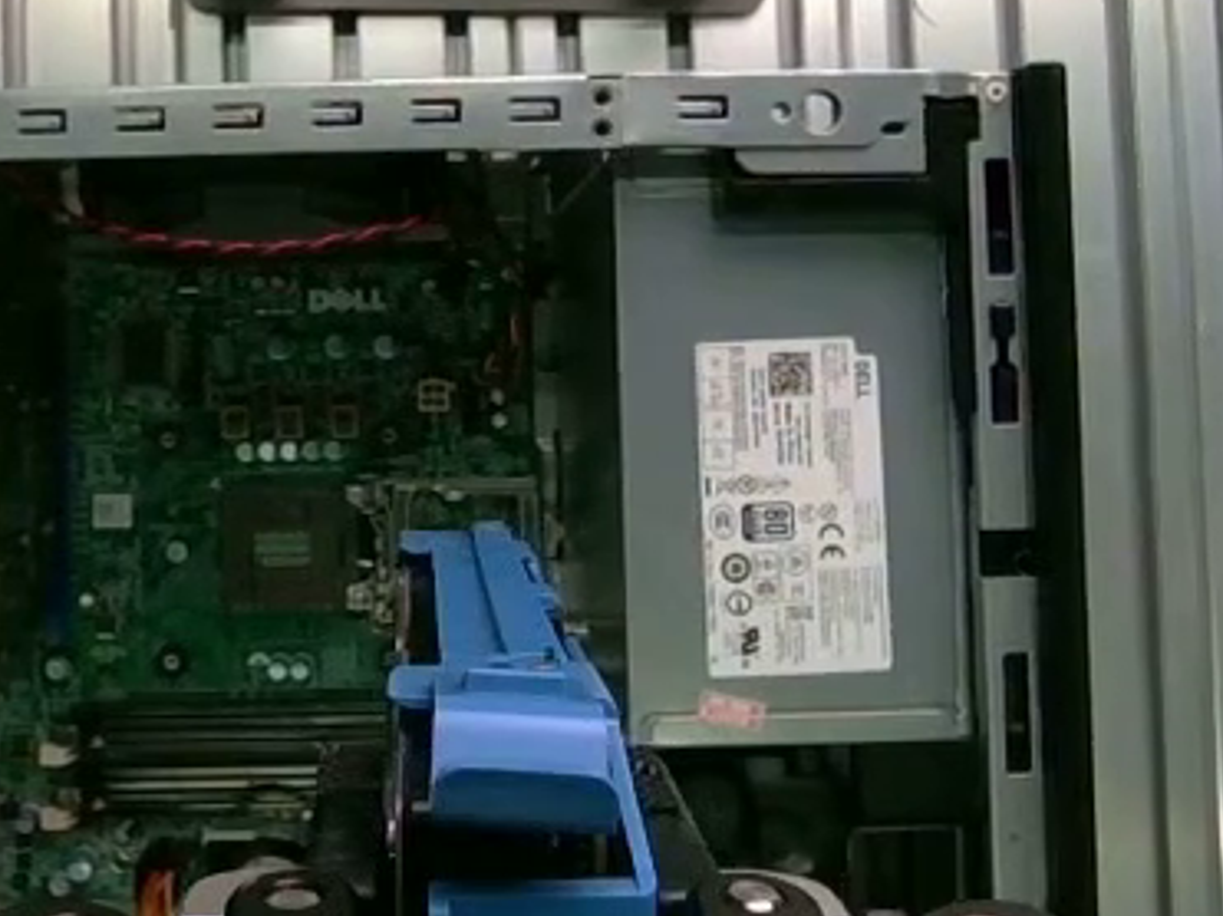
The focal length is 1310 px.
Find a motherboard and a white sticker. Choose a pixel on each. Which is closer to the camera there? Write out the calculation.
Motherboard: at (133, 466), depth ~ 44.2 cm
White sticker: at (792, 429), depth ~ 30.3 cm
Comparison: 30.3 < 44.2
Answer: white sticker
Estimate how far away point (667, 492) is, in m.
0.302
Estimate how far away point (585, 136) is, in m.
0.291
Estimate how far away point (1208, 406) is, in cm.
46.0
